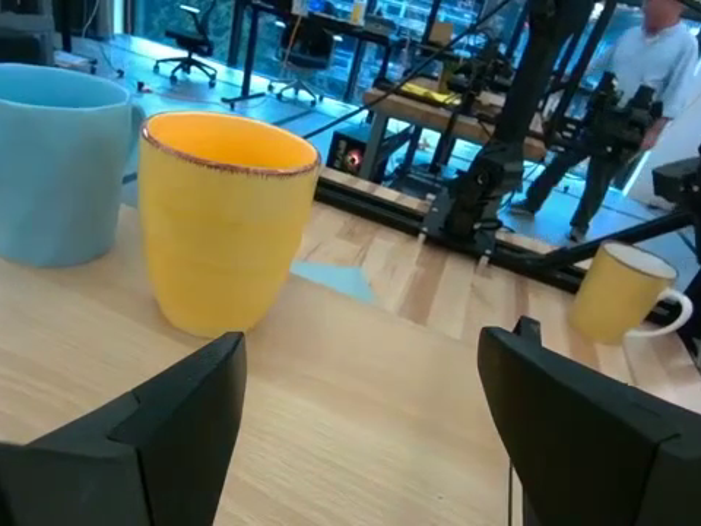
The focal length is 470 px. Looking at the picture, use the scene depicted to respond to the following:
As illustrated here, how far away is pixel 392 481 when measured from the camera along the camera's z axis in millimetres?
211

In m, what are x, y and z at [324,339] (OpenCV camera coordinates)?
(-0.016, 0.046, 0.284)

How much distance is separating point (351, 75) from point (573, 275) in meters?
4.100

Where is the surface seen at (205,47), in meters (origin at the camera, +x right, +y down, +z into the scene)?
(-1.449, -2.143, 4.613)

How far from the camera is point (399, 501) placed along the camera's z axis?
203mm

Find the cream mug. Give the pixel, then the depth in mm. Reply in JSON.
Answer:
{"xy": [625, 292], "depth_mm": 640}

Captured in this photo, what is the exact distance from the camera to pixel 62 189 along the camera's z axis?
24.6cm

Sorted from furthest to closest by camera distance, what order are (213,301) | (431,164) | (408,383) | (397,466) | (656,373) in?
(431,164) > (656,373) > (408,383) > (213,301) > (397,466)

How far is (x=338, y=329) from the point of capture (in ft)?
0.970

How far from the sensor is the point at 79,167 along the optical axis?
24.4cm

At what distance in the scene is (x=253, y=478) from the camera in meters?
0.194

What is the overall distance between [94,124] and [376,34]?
155.47 inches

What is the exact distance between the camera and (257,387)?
237mm

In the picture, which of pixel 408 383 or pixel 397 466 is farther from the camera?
pixel 408 383

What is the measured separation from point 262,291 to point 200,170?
0.259 ft

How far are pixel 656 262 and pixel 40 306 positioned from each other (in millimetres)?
717

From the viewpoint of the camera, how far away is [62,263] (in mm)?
273

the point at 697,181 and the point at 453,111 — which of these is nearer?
the point at 697,181
